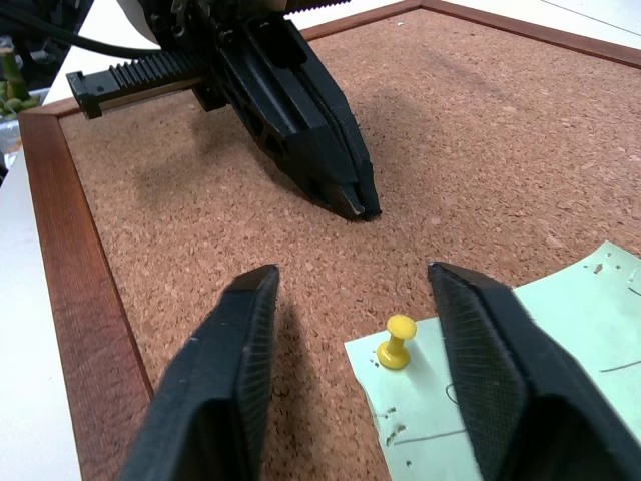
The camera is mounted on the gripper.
Tell me how far into the scene the point at (136,89) sits, measured from the camera. (in cm)
=> 13.2 cm
What depth would a depth sensor at the camera report for the point at (590,307), in cm?
=> 10.1 cm
Judging by depth only, is the point at (290,281) nearer to the viewer than the point at (215,123)?
=> yes
